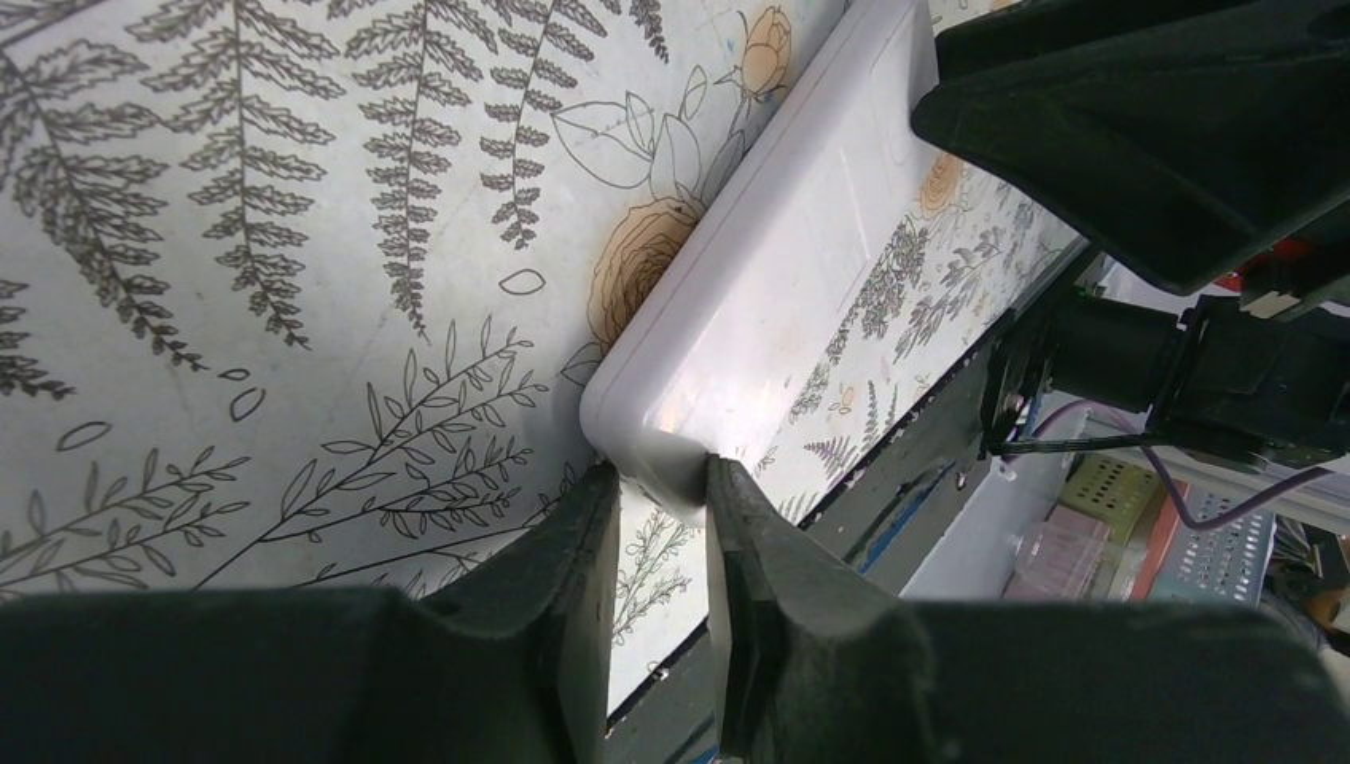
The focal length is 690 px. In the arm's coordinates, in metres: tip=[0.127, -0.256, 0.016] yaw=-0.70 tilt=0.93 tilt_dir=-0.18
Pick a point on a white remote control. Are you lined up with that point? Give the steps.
White remote control: at (710, 362)
Spot straight below the gripper: (668, 475)
Error right in the image: about 0.006 m
Error up in the image: about 0.027 m
Image right, in the arm's axes = (cos(yaw), sin(yaw)) = (cos(-0.70), sin(-0.70)) = (0.765, -0.644)
Image up, in the arm's axes = (-sin(yaw), cos(yaw)) = (0.644, 0.765)
Move = error right * image right + error up * image up = 0.006 * (0.765, -0.644) + 0.027 * (0.644, 0.765) = (0.022, 0.017) m
Goal = tip + move = (0.127, -0.256) + (0.022, 0.017) = (0.149, -0.239) m
Distance to move = sqrt(0.022^2 + 0.017^2) = 0.028 m
Lined up (within 0.02 m)? 0.028 >= 0.02, so no
